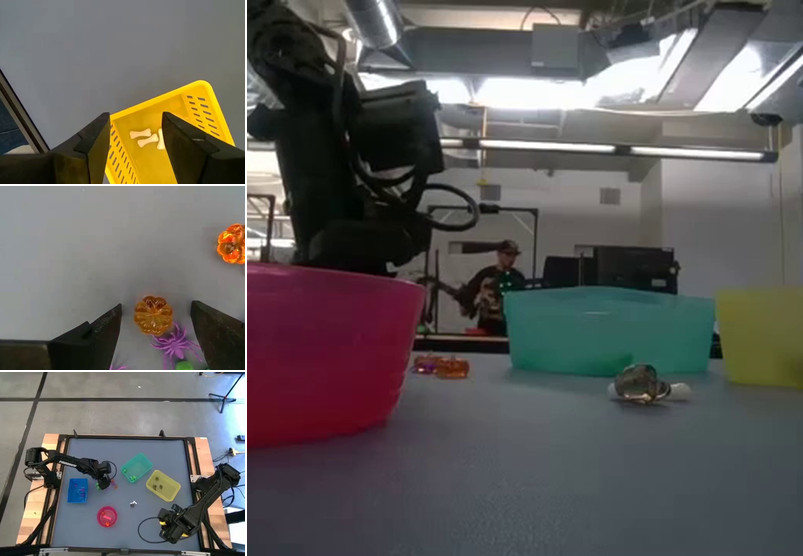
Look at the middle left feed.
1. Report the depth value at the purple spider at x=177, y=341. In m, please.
0.102 m
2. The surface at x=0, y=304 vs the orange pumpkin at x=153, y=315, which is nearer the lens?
The orange pumpkin at x=153, y=315
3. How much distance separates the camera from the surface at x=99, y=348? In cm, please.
6.5 cm
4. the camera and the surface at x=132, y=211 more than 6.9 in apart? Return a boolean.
False
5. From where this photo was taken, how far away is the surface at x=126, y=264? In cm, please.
10.4 cm
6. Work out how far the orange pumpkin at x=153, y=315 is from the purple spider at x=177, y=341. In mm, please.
27 mm
